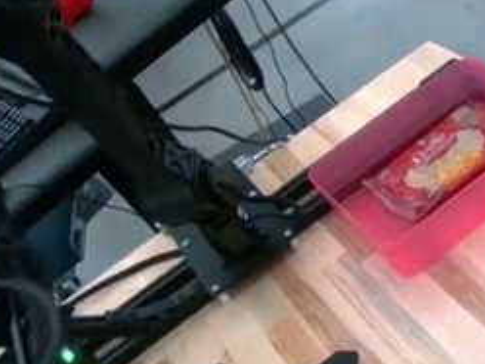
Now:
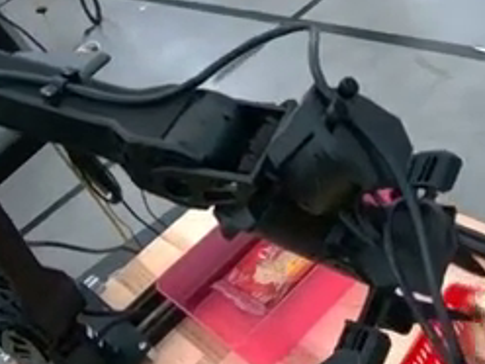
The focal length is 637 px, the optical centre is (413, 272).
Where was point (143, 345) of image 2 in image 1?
[288, 232]
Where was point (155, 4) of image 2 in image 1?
out of view
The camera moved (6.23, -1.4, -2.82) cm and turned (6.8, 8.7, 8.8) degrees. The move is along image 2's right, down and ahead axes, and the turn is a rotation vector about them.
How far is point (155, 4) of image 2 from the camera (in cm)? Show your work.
Same point in image 1: out of view, so can't triangulate
Depth ~ 443.7 cm
